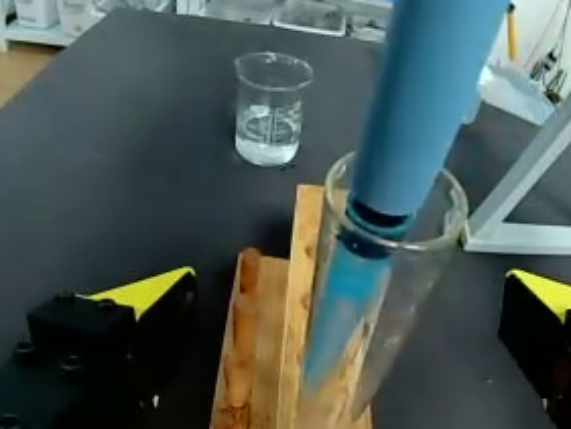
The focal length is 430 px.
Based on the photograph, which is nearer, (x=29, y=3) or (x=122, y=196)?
(x=122, y=196)

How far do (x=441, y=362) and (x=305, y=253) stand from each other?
130 millimetres

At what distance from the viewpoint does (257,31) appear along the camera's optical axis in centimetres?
59.3

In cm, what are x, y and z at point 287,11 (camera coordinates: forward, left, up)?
(186.9, 1.0, 95.2)

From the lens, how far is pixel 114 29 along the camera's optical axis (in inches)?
21.60

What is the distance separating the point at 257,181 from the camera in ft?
1.20

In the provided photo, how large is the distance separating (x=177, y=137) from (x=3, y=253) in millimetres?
198

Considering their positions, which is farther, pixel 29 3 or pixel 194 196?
pixel 29 3

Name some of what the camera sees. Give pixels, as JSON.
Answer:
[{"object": "test tube", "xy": [397, 240]}]

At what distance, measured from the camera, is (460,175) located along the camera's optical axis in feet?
1.30

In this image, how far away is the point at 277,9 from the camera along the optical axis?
186.8 cm

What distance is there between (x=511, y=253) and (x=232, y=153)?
10.29 inches

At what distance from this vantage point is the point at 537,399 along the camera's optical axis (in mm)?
232

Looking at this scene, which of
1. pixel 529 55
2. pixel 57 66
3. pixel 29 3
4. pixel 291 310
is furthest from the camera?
pixel 529 55

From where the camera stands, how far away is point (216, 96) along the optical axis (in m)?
0.45

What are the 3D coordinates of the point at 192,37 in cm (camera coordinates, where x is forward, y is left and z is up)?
(55.3, 13.7, 23.9)

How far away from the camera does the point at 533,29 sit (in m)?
2.02

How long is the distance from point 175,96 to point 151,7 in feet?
5.40
